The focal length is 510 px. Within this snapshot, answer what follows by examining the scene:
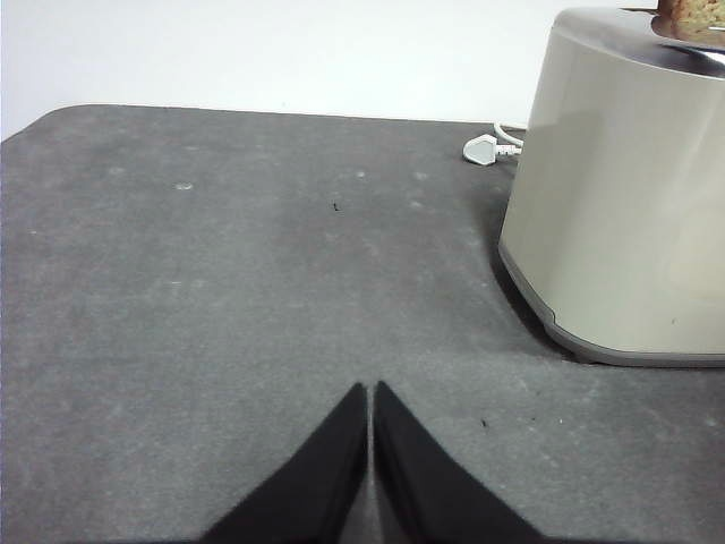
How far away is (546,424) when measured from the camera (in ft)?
0.913

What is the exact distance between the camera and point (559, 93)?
0.973 ft

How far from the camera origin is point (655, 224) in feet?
0.834

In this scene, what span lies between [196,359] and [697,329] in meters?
0.284

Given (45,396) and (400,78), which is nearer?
(45,396)

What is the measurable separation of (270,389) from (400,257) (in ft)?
0.556

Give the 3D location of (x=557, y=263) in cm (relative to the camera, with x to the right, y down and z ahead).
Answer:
(11.0, -0.5, 30.3)

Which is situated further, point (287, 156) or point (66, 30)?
point (66, 30)

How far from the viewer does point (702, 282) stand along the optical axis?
0.269 m

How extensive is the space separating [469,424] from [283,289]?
6.38 inches

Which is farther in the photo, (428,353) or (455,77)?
(455,77)

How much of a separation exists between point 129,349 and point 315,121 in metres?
0.467

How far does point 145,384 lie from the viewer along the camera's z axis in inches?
11.10

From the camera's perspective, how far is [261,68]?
0.676 metres

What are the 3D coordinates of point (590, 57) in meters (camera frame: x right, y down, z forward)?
(0.111, -0.109, 0.261)

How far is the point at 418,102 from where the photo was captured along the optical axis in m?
0.724

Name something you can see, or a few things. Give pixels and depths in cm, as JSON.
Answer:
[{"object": "toaster", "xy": [624, 204], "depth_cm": 25.8}, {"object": "table", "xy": [225, 283], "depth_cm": 36.6}, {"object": "white plug", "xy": [484, 149], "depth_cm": 59.6}]

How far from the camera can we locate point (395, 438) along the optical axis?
92 millimetres
